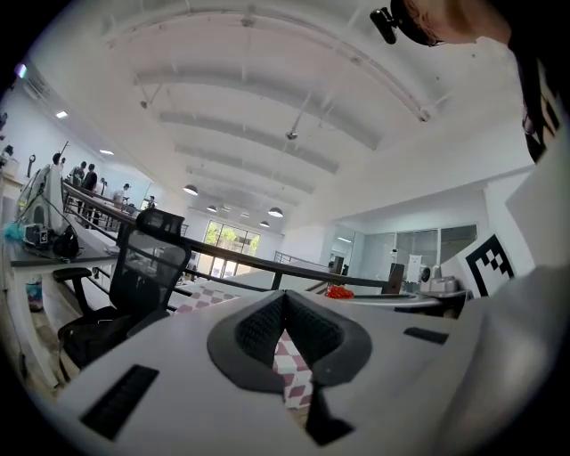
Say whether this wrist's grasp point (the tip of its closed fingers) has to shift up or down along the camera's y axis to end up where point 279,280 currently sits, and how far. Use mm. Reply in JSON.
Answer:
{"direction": "down", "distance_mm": 376}

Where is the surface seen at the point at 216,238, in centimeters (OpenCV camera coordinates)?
(-328.5, 57.8, 610.9)

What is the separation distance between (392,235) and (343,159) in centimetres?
265.4

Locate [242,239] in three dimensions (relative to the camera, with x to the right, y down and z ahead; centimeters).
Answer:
(-202.4, 61.9, 631.4)

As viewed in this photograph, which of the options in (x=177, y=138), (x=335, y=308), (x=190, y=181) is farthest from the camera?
(x=190, y=181)

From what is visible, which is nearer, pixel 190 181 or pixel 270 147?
pixel 270 147

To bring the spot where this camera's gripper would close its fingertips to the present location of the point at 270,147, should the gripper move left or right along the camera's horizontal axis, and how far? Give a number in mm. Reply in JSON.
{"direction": "left", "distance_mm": 385}

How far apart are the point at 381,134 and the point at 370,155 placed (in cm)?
53.5

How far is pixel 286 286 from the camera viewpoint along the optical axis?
2341mm

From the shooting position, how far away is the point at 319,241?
4072 millimetres

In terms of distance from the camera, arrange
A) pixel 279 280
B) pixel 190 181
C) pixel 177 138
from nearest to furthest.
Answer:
pixel 279 280 → pixel 177 138 → pixel 190 181

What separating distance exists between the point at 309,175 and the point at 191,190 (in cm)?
397.5

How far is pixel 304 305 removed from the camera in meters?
0.080

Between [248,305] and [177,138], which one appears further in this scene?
[177,138]

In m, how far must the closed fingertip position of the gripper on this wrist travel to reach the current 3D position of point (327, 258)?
4.110

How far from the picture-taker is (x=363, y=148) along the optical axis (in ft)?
8.390

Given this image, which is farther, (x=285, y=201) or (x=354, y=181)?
(x=285, y=201)

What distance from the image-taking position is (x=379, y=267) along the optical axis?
138.89 inches

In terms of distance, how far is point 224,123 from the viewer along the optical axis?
2873 millimetres

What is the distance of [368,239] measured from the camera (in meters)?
4.250

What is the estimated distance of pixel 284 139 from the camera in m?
3.172

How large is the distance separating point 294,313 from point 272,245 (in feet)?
21.224

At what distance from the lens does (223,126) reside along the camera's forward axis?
9.554 ft

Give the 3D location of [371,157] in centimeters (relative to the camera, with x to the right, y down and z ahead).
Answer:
(188.3, -149.7, 241.6)

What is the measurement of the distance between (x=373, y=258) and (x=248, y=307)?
4.862 m

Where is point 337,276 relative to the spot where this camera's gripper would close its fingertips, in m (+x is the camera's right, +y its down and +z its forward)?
(0.477, 0.411, 1.042)

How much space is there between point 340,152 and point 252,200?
14.797ft
